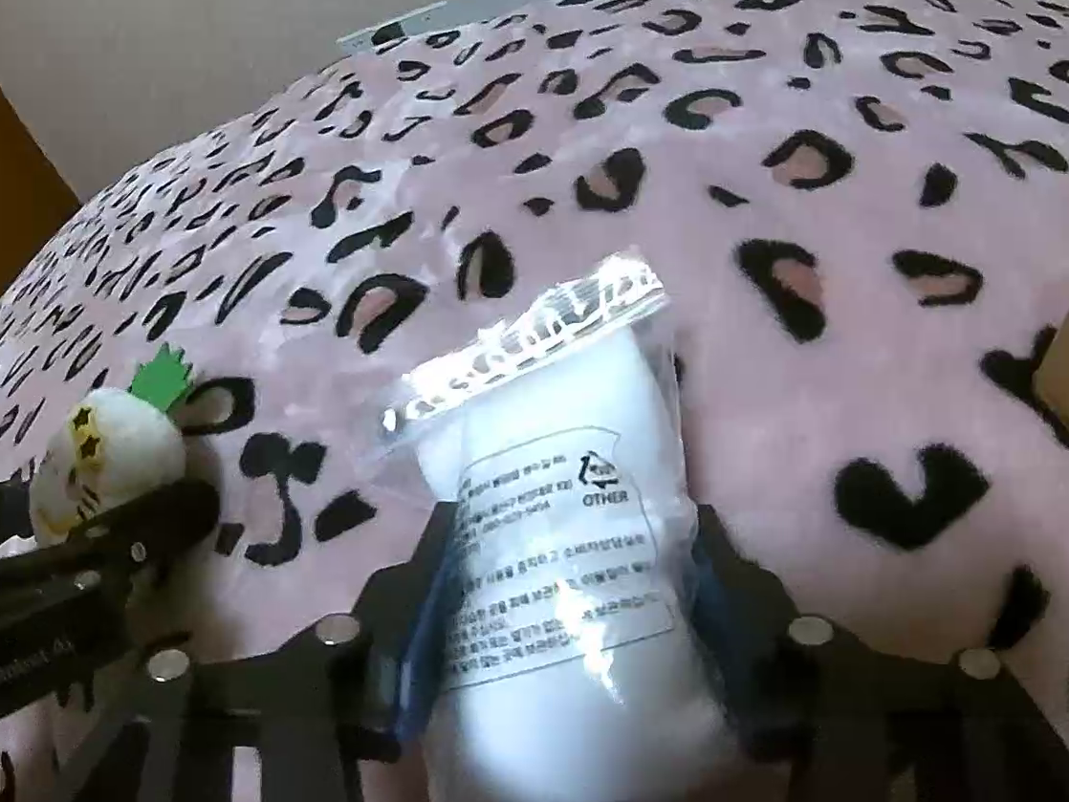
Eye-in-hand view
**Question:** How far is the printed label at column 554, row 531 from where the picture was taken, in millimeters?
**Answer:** Depth: 98 millimeters.

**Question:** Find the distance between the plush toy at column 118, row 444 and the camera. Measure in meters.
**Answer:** 0.131 meters, roughly.

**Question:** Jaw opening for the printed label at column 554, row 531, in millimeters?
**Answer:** Close to 34 millimeters.

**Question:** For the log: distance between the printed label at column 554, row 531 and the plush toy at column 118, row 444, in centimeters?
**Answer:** approx 13.1 centimeters

